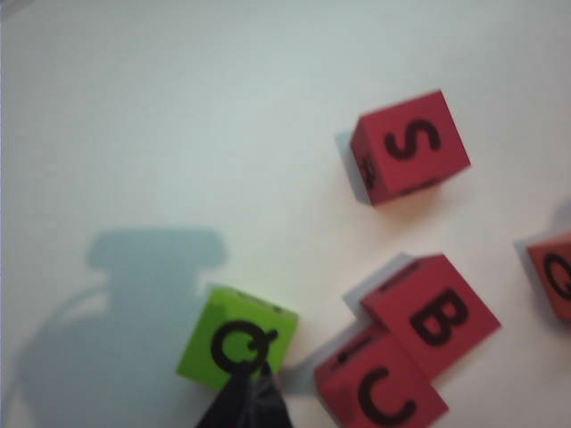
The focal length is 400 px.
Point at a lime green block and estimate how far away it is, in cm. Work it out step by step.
Location: (241, 327)
Opposite edges: (196, 327), (281, 361)
Size in the image = sqrt((281 - 196)^2 + (361 - 327)^2) = 92 px
Actual size: about 5.0 cm
Depth = focal length * actual size / size in the image = 400 * 5.0 / 92 = 21.7 cm
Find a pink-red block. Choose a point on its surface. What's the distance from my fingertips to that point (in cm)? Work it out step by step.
Where the fingertips would meet: pixel (253, 377), depth: about 9.5 cm
Pink-red block: pixel (426, 305), depth: about 22.3 cm
Ahead = object depth - fingertip depth = 22.3 - 9.5 = 12.8 cm
Right of the fingertips: about 8.3 cm
Down from the fingertips: about 1.2 cm
Total distance = sqrt(ahead^2 + right^2 + down^2) = sqrt(12.8^2 + 8.3^2 + 1.2^2) = 15.3 cm
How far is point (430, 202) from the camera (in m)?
0.28
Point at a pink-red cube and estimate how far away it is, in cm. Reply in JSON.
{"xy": [371, 385], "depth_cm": 21.7}
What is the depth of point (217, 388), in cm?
21.8
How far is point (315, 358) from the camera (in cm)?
26.8
